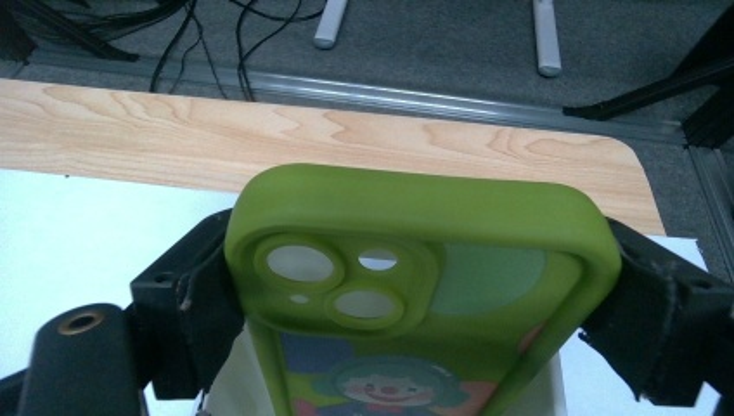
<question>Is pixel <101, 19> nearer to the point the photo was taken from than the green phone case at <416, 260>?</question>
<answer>No</answer>
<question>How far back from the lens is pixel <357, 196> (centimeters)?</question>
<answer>6.6</answer>
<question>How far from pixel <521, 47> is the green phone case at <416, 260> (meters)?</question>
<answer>1.446</answer>
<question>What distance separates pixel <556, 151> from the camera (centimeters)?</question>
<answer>29.0</answer>
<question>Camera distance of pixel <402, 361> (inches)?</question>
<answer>3.6</answer>
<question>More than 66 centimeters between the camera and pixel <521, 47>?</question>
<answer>Yes</answer>
